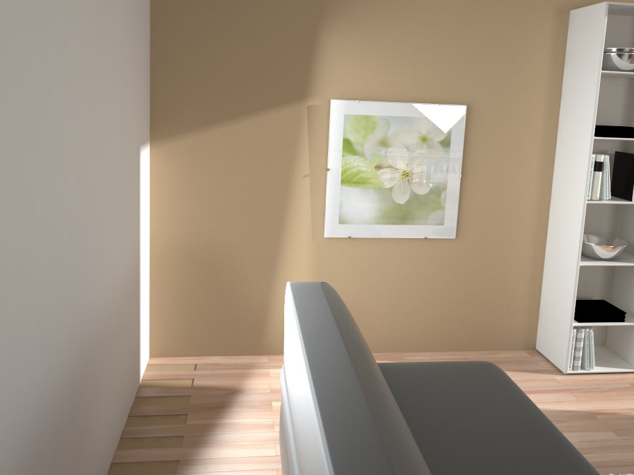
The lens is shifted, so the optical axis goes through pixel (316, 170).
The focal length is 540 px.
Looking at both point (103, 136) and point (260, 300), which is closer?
point (103, 136)

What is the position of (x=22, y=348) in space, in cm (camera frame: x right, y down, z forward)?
(-72, 44, 134)

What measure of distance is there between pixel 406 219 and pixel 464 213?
1.24 feet

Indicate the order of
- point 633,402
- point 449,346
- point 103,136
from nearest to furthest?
point 103,136, point 633,402, point 449,346

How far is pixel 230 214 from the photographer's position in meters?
3.17

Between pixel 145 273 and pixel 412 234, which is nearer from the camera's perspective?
pixel 145 273

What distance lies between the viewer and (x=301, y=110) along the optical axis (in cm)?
314

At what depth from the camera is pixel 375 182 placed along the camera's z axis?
3.23 meters

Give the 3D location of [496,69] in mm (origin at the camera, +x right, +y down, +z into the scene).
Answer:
(1074, -602, 3255)

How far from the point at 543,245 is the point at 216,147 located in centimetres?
213

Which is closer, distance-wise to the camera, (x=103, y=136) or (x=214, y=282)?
(x=103, y=136)

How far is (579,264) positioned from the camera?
3137mm

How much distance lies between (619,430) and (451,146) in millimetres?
1686

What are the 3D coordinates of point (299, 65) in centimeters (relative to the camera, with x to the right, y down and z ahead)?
(-10, -59, 310)

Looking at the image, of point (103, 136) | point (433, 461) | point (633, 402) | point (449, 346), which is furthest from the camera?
point (449, 346)

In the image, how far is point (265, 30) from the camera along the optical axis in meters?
3.05

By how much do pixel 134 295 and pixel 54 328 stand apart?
47.1 inches

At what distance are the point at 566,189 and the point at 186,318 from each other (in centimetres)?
239

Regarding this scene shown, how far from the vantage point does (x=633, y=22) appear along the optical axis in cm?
332

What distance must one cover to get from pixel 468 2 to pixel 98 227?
7.79ft

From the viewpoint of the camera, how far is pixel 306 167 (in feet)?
10.5

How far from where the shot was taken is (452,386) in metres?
2.12

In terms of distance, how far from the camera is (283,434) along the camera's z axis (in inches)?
83.1
